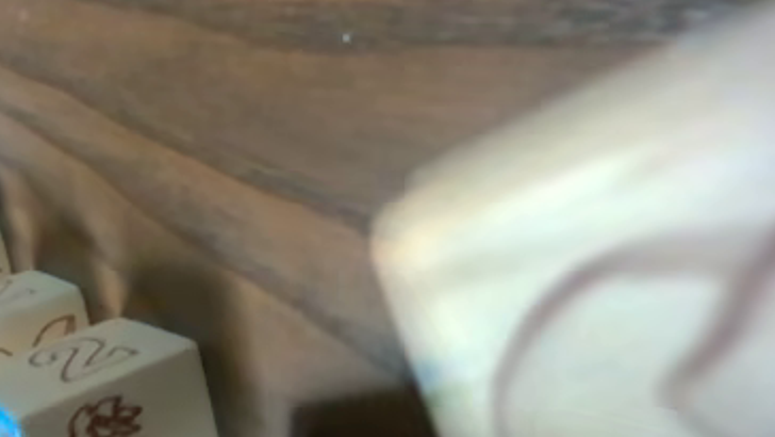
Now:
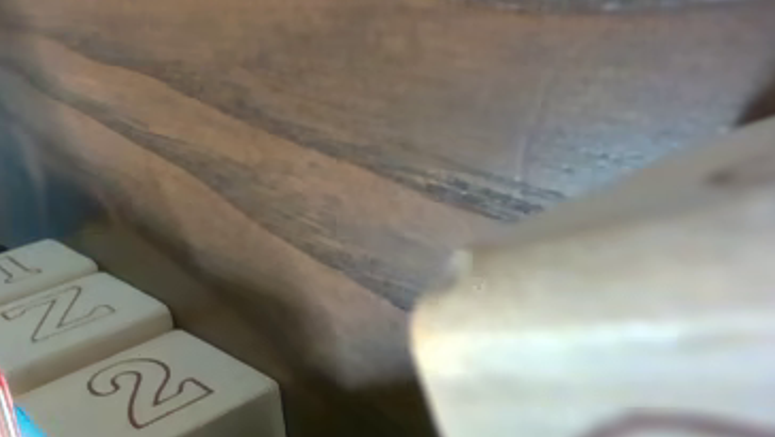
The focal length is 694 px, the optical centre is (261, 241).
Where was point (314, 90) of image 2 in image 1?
[169, 103]
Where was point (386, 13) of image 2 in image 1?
[208, 47]
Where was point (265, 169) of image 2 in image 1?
[142, 165]
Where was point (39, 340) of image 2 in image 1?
out of view
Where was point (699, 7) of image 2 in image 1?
[365, 51]
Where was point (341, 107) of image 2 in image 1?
[186, 116]
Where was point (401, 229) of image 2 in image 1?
[227, 207]
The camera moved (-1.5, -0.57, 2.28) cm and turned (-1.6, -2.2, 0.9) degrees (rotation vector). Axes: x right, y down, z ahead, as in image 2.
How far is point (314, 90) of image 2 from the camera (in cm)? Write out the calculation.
Match in image 1: (169, 103)
Lens distortion: small
Corrected for the turn = (169, 103) rotated by (1.6, 2.2, -0.9) degrees = (193, 85)
Shift in x = 193 - 314 = -121 px
Pixels from centre = 193 - 261 = -68 px
Depth = (focal length * move right - pixels from centre * move ahead) / shift = (694 * (-1.5) - (-68) * 2.28) / (-121) = (-1041 - (-155.04)) / (-121) = -885.96 / (-121) = 7.3 cm
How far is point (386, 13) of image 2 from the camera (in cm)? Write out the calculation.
Match in image 1: (208, 47)
Lens distortion: small
Corrected for the turn = (208, 47) rotated by (1.6, 2.2, -0.9) degrees = (231, 27)
Shift in x = 231 - 386 = -155 px
Pixels from centre = 231 - 261 = -30 px
Depth = (focal length * move right - pixels from centre * move ahead) / shift = (694 * (-1.5) - (-30) * 2.28) / (-155) = (-1041 - (-68.4)) / (-155) = -972.6 / (-155) = 6.3 cm
